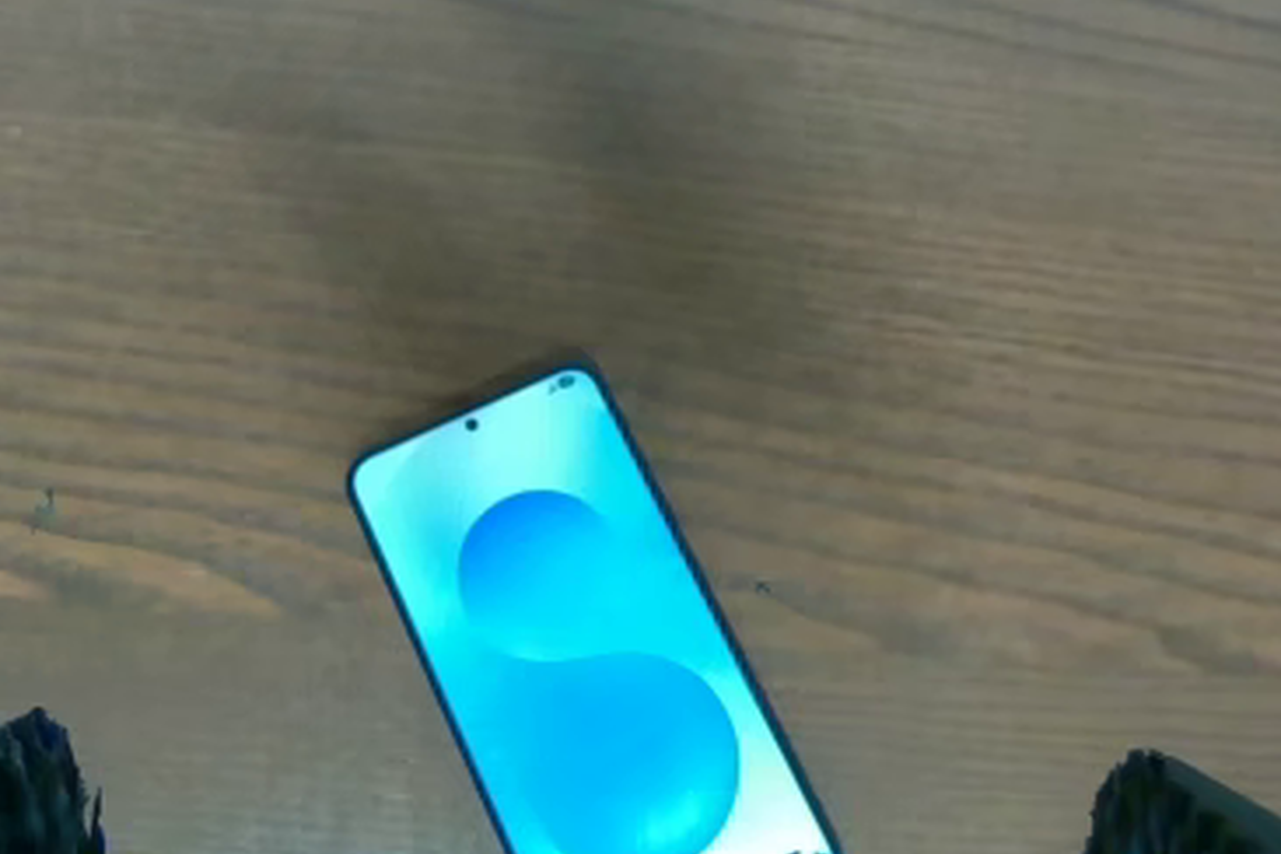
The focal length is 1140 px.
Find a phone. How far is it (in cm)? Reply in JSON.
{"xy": [670, 848], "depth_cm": 28.2}
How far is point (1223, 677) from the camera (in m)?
0.313
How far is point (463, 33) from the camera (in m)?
0.355
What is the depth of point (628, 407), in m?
0.324
